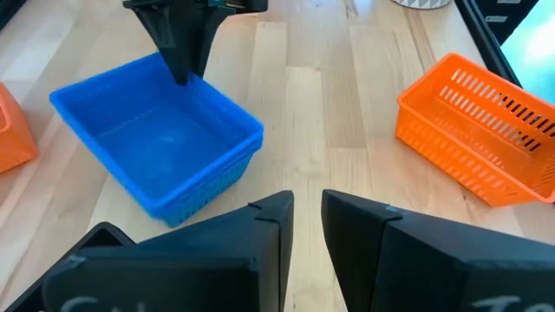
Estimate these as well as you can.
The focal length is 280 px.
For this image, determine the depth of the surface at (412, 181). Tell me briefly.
I'd say 30 centimetres.
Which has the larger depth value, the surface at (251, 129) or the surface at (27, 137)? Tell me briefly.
The surface at (27, 137) is more distant.
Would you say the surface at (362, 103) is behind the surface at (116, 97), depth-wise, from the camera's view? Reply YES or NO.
YES.
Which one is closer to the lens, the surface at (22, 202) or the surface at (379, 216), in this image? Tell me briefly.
The surface at (379, 216) is the nearer one.
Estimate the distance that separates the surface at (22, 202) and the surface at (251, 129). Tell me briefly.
The distance is about 25 centimetres.
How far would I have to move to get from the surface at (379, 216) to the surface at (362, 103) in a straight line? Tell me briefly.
That's roughly 32 centimetres.
